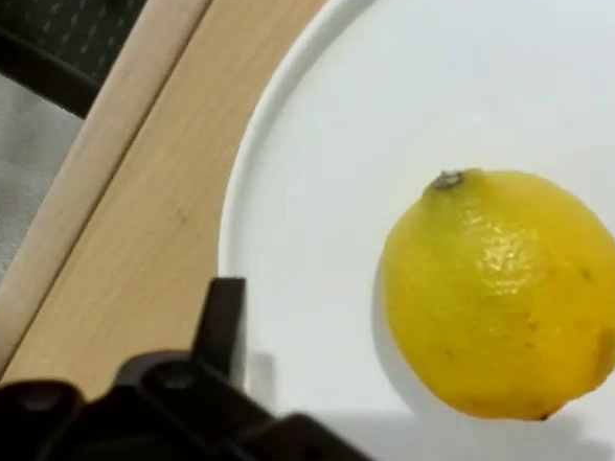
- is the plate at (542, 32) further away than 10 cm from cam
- yes
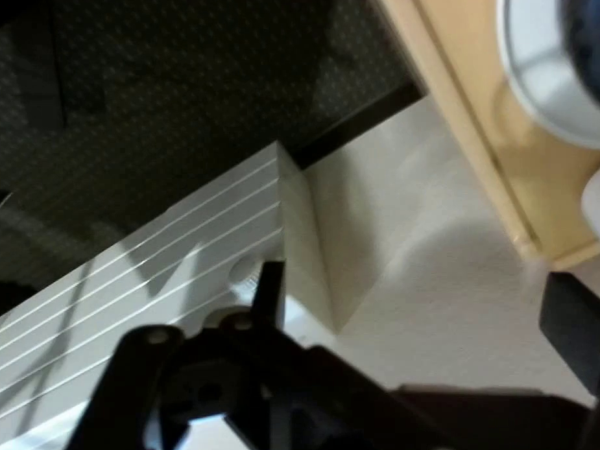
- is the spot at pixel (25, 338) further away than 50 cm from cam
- yes
